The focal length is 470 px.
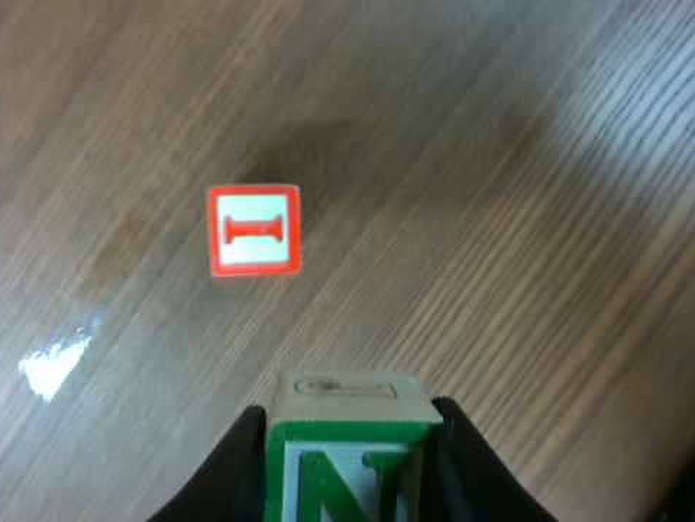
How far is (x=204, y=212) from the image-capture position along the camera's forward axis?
0.688 feet

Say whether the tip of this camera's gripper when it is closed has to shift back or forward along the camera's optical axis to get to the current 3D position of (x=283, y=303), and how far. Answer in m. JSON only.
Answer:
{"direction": "forward", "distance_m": 0.129}

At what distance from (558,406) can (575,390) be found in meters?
0.014

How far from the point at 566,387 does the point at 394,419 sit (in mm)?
230

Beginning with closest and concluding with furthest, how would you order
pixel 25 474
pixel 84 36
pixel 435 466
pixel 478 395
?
pixel 435 466 < pixel 84 36 < pixel 25 474 < pixel 478 395

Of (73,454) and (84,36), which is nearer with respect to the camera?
(84,36)

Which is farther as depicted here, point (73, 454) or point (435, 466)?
point (73, 454)

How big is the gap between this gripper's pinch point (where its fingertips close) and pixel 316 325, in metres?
0.136

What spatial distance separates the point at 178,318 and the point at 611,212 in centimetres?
23.2

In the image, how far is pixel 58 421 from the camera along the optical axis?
21.2cm

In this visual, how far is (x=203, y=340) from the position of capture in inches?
8.65

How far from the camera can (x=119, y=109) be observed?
0.641ft

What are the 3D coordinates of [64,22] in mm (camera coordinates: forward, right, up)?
(186, -113, 95)

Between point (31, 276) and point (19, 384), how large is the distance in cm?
5.0

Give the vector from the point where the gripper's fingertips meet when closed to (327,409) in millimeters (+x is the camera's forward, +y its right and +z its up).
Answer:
(-14, -3, 8)

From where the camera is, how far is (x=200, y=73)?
199mm

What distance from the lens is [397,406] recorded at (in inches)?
3.29

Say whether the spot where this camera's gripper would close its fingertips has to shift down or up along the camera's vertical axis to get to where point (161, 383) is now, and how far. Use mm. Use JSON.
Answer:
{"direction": "down", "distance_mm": 23}

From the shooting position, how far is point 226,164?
0.208 metres

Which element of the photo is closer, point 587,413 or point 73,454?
point 73,454

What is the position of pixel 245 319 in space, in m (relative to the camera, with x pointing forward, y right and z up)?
(0.222, -0.048, -0.028)

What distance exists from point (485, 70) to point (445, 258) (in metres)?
0.093

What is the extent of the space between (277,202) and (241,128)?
68mm

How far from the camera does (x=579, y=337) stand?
26.5 cm

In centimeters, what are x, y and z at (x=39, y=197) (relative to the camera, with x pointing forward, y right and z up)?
(19.5, -12.8, 2.6)

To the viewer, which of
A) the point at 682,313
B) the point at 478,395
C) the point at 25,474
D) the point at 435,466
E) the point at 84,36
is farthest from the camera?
the point at 682,313

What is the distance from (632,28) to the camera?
238 mm
